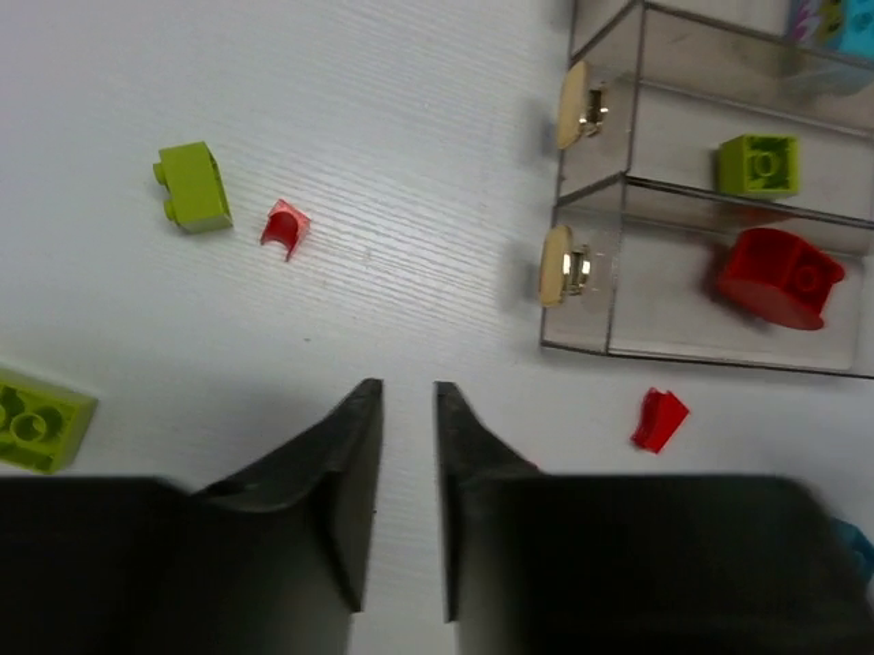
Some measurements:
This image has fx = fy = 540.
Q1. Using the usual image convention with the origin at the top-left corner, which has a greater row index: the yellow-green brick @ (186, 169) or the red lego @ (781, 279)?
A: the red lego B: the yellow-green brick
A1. A

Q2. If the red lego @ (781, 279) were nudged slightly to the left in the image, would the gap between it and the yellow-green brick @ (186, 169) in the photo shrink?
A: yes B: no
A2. A

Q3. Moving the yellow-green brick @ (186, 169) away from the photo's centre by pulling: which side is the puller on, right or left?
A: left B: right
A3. A

